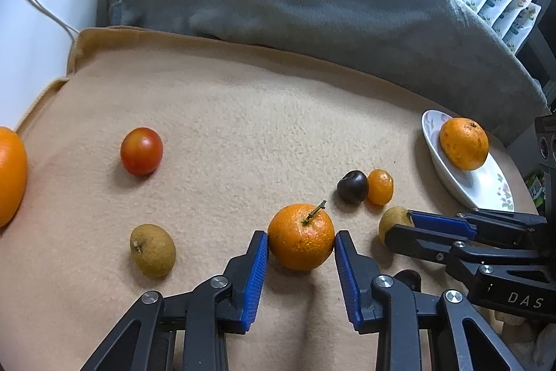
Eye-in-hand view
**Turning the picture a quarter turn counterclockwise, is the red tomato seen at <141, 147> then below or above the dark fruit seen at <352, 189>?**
below

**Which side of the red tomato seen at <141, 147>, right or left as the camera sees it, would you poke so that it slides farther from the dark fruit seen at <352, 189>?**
right

